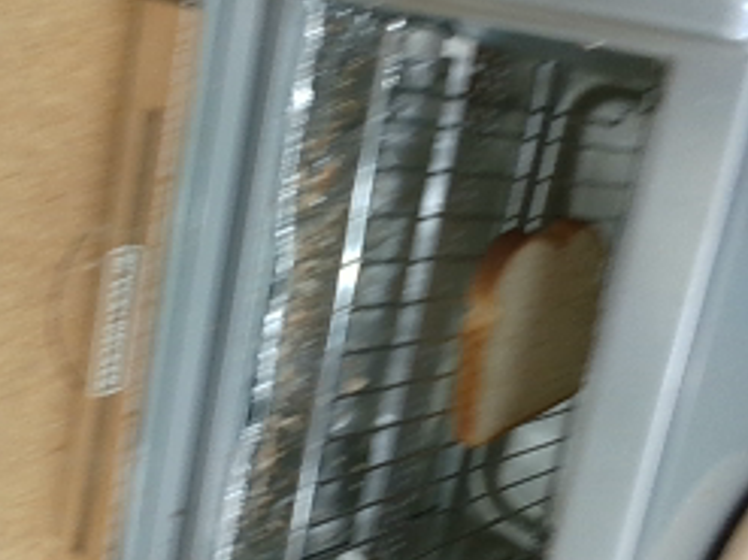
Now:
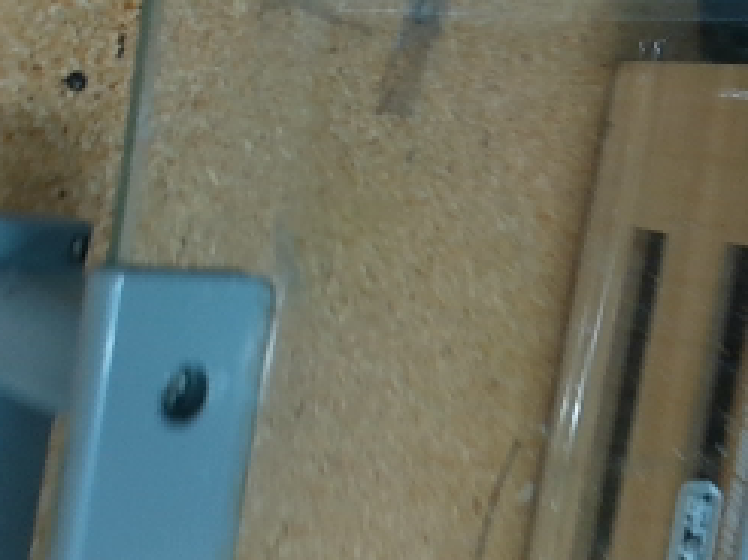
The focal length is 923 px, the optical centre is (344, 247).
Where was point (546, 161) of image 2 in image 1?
[86, 60]
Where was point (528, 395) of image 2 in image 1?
[86, 206]
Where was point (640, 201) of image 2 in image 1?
[148, 87]
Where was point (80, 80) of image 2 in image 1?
out of view
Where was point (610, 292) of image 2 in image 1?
[134, 143]
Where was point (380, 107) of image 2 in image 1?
out of view
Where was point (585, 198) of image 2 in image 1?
[124, 83]
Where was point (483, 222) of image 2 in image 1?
[33, 97]
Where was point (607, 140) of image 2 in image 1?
[135, 46]
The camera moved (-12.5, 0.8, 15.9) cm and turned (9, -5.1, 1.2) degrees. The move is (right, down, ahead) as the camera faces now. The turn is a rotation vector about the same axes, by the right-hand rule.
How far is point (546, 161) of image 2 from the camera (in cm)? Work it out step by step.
Same point in image 1: (86, 60)
Lens distortion: small
Without the rotation = (86, 60) rotated by (-9, 5.1, -1.2) degrees = (174, 214)
Parallax in x = 174 - 546 = -372 px
Pixels from centre = 174 - 344 = -170 px
Depth = (focal length × move right - pixels from centre × move ahead) / parallax = (923 × (-12.5) - (-170) × 15.9) / (-372) = (-11537.5 - (-2703)) / (-372) = -8834.5 / (-372) = 23.7 cm
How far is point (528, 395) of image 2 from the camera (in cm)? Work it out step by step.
Same point in image 1: (86, 206)
Lens distortion: small
Without the rotation = (86, 206) rotated by (-9, 5.1, -1.2) degrees = (172, 355)
Parallax in x = 172 - 528 = -356 px
Pixels from centre = 172 - 344 = -172 px
Depth = (focal length × move right - pixels from centre × move ahead) / parallax = (923 × (-12.5) - (-172) × 15.9) / (-356) = (-11537.5 - (-2734.8)) / (-356) = -8802.7 / (-356) = 24.7 cm
